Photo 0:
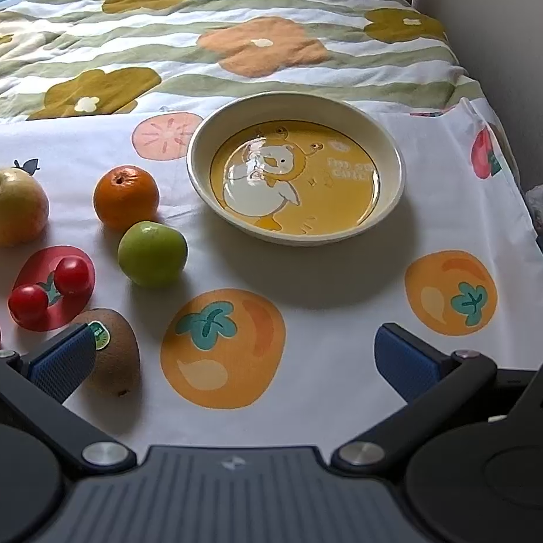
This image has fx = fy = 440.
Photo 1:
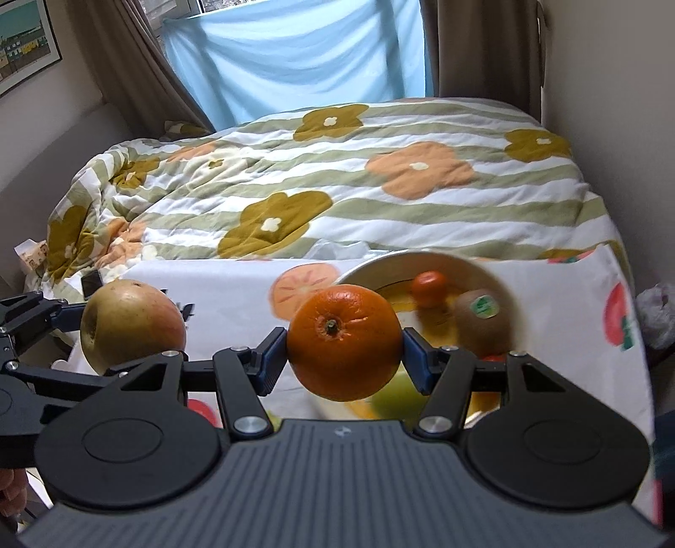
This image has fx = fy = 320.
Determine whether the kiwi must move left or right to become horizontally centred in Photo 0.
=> Right
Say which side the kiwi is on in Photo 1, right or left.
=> Right
